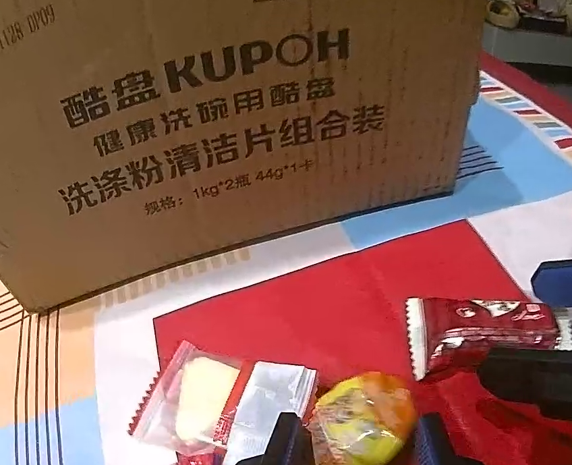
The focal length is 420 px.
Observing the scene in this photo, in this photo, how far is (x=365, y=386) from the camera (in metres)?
0.12

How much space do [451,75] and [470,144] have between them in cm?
10.5

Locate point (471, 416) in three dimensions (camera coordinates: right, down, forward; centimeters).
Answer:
(6.4, 6.3, 12.3)

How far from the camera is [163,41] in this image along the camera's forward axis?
0.407 feet

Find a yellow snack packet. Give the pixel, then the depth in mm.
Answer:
(356, 434), 109 mm

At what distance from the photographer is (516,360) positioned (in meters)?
0.10

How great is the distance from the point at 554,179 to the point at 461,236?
9.3cm

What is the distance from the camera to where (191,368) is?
0.15 metres

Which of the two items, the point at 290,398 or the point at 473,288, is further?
the point at 473,288

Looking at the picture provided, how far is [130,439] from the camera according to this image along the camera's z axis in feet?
0.44

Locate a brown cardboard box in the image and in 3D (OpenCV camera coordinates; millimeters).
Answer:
(202, 84), at (-30, -53, 138)

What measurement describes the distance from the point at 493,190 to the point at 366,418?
15.9cm

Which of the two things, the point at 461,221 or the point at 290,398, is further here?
the point at 461,221

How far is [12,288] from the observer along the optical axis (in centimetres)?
16.6

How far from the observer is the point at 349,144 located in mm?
171

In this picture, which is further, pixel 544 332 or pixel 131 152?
pixel 131 152

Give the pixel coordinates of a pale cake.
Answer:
[222,393]

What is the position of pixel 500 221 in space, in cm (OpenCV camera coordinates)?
(10.9, -0.9, 19.4)

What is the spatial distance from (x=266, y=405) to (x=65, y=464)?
90 mm

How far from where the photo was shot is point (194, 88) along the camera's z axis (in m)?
0.14
